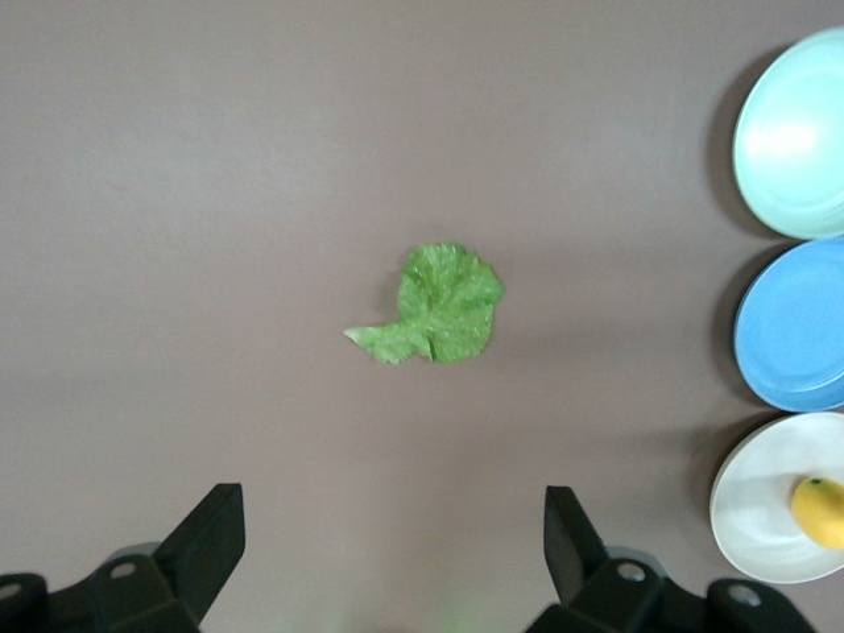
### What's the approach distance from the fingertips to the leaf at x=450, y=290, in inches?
The leaf at x=450, y=290: 15.1in.

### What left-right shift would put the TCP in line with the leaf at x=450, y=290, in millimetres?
About 35mm right, I think.

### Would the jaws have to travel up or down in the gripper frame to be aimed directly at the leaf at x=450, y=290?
Shift up.

